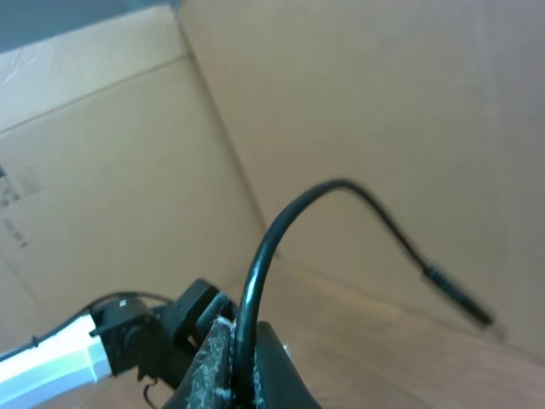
Compute the depth of pixel (218,188) in camera coordinates.
1) 1.094 m
2) 0.685 m
1
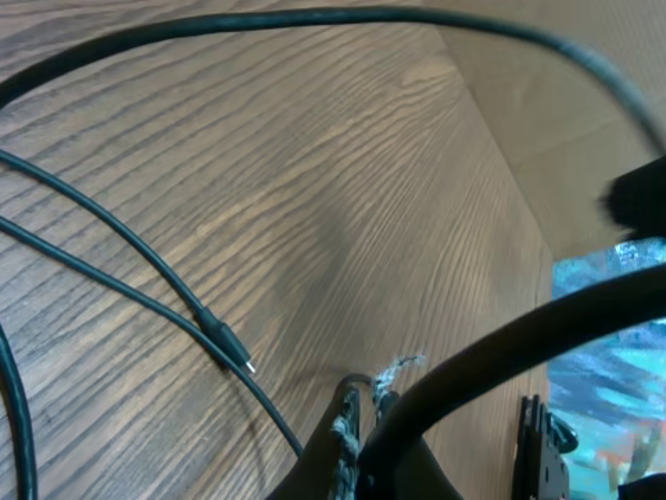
Compute the depth of pixel (190,102) in camera coordinates.
1) 0.171 m
2) 0.277 m
2
